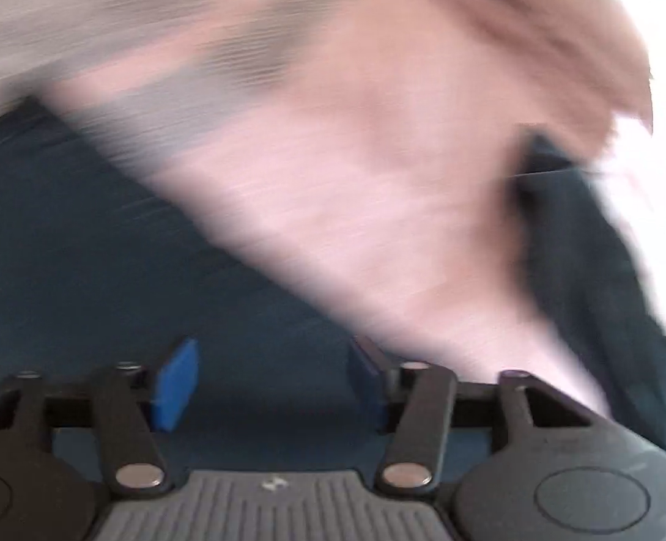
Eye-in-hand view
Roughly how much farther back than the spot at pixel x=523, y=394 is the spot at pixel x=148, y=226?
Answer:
13.9 cm.
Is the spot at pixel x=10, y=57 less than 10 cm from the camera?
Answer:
No.
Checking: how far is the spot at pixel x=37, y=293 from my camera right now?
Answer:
19.1 cm.
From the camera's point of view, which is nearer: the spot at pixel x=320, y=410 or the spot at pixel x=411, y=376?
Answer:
The spot at pixel x=411, y=376.
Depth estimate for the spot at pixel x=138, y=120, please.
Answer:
25.5 cm.
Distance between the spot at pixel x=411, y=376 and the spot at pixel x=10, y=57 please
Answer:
31.2 cm.
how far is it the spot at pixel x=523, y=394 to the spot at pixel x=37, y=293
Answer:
21.1 cm.
